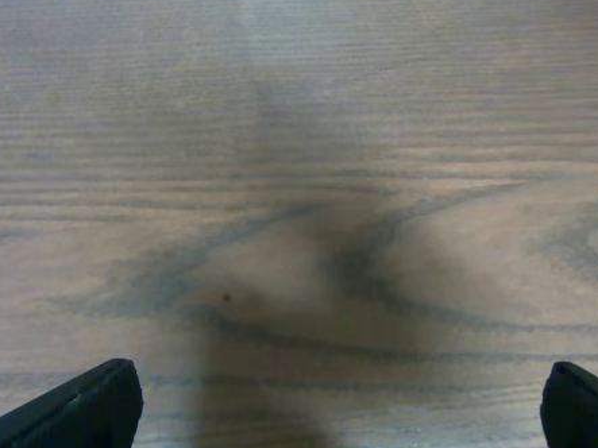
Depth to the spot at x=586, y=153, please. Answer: It's 221 millimeters away.
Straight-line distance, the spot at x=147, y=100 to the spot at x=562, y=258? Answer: Around 231 millimeters, point to point.
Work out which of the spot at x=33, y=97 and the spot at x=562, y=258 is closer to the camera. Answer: I'd say the spot at x=562, y=258.
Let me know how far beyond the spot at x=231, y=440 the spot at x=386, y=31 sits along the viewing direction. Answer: 75 millimeters behind.
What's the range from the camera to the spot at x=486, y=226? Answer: Close to 210 millimeters.
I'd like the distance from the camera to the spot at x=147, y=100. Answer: Depth: 248 millimeters.
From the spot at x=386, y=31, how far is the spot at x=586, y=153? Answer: It comes to 132 millimeters.
